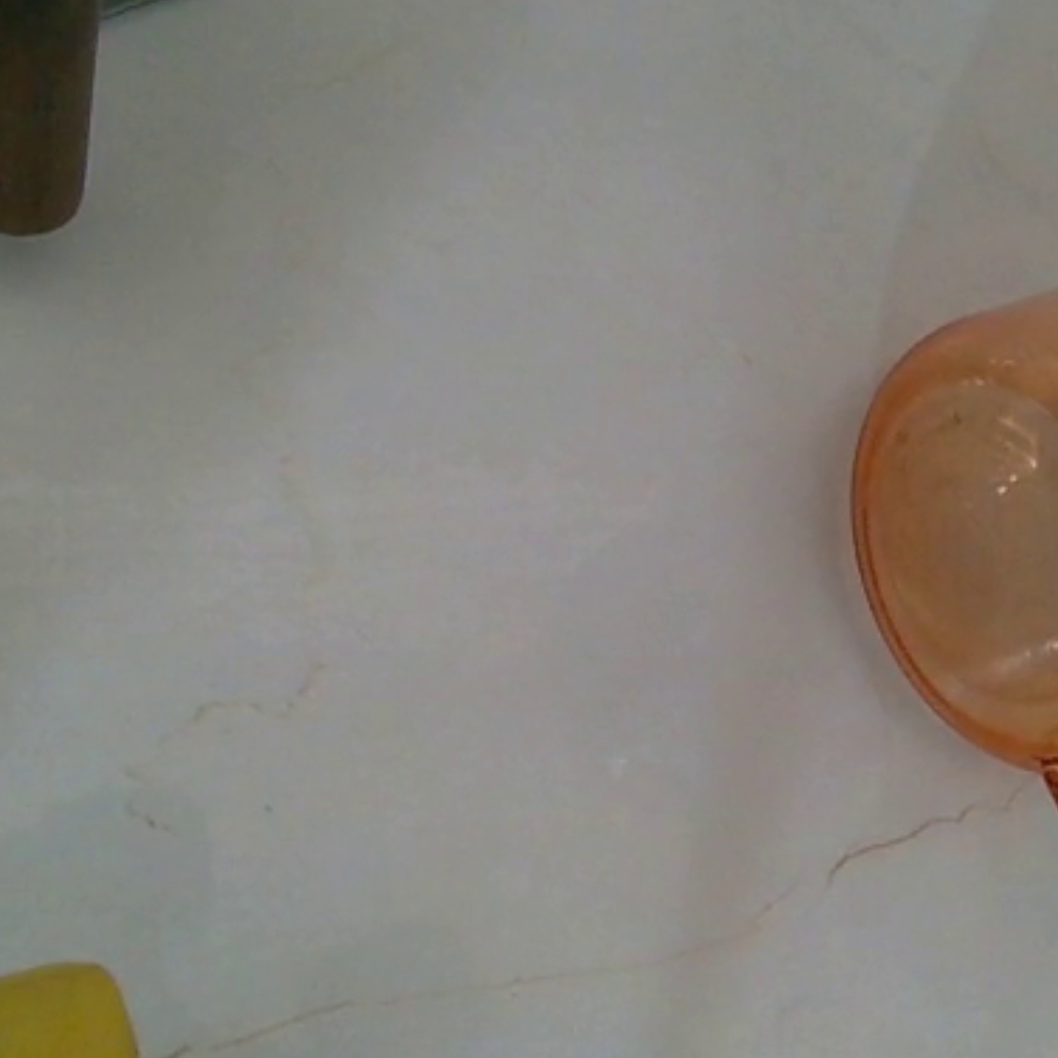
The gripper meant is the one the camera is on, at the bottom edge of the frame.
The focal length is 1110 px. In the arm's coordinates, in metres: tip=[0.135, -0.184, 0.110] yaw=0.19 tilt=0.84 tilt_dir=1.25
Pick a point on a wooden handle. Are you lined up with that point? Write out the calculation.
Wooden handle: pixel (9, 77)
Going straight down, the gripper lands at: (394, 965)
Gap right in the picture ≈ -0.065 m
Gap up in the picture ≈ 0.107 m
Picture right, in the arm's axes = (cos(yaw), sin(yaw)) = (cos(0.19), sin(0.19)) = (0.982, 0.189)
Picture up, in the arm's axes = (-sin(yaw), cos(yaw)) = (-0.189, 0.982)
Move = gap right · picture right + gap up · picture up = -0.065 · (0.982, 0.189) + 0.107 · (-0.189, 0.982) = (-0.084, 0.093) m
Goal = tip + move = (0.135, -0.184) + (-0.084, 0.093) = (0.051, -0.091) m
Length of the move = √((-0.084)² + 0.093²) = 0.125 m
Lined up (within 0.02 m)? 0.125 ≥ 0.02, so no
